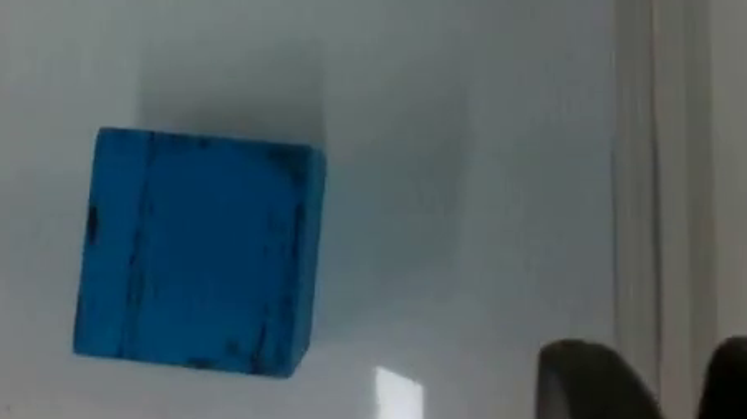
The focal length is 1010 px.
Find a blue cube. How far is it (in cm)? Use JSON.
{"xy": [197, 249], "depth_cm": 21.8}
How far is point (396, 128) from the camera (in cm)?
26.7
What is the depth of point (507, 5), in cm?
26.6
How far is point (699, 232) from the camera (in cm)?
25.5
